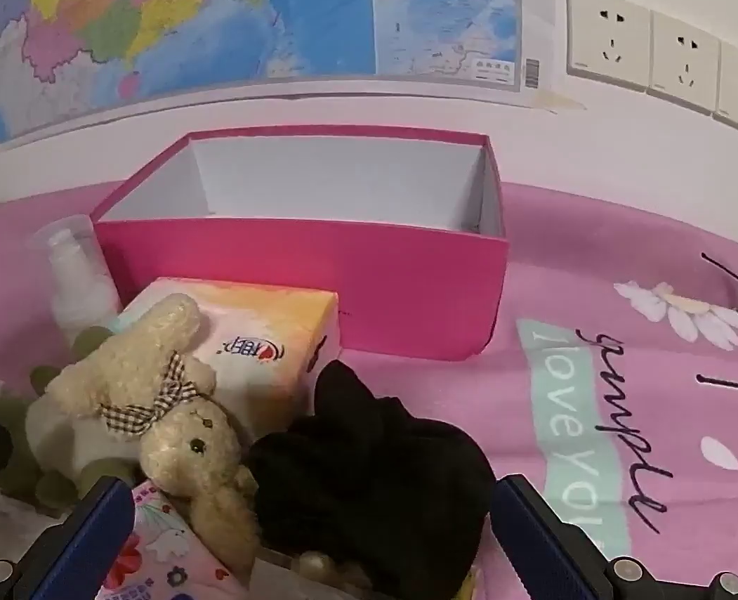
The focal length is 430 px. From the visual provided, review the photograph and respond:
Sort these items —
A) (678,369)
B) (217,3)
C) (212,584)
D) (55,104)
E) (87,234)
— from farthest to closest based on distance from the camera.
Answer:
(55,104), (217,3), (678,369), (87,234), (212,584)

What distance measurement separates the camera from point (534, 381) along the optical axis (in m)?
0.249

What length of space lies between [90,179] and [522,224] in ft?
1.724

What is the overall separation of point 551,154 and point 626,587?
40.0cm

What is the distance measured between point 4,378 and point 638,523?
467mm

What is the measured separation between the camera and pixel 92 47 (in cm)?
37.1

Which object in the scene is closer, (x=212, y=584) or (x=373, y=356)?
(x=212, y=584)

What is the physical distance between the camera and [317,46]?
1.190 feet

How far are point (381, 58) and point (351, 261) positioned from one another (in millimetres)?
240

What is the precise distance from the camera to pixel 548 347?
0.268 m

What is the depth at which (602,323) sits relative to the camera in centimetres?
29.8

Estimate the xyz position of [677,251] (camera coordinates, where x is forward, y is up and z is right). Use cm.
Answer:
(37.3, 6.2, 32.9)

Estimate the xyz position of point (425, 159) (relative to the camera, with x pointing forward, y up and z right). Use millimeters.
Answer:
(367, 124, 52)

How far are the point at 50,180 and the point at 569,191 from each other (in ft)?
2.164

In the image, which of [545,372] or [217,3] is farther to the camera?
[217,3]

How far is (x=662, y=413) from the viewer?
0.219 m

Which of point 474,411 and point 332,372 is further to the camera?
point 474,411

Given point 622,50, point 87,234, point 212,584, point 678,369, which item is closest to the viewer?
point 212,584

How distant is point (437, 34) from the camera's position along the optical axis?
341 mm

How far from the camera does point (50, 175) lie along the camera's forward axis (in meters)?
0.478

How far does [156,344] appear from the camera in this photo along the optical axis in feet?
0.574

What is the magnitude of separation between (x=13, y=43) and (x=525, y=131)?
0.647 metres

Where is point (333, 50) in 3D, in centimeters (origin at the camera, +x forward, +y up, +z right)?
(36.4, 23.9, -2.6)
